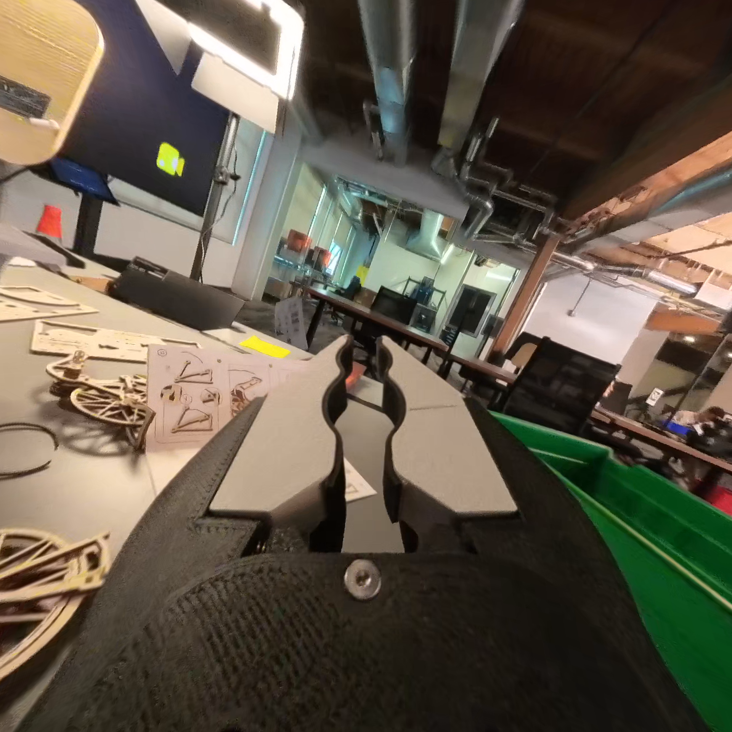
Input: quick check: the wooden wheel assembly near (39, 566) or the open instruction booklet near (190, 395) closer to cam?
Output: wooden wheel assembly
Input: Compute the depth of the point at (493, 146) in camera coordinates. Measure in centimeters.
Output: 410.8
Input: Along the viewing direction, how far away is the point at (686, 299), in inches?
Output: 188.5
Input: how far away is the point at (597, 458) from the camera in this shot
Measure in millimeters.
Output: 349
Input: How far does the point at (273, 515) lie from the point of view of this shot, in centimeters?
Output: 6.4
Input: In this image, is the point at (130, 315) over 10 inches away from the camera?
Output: Yes.
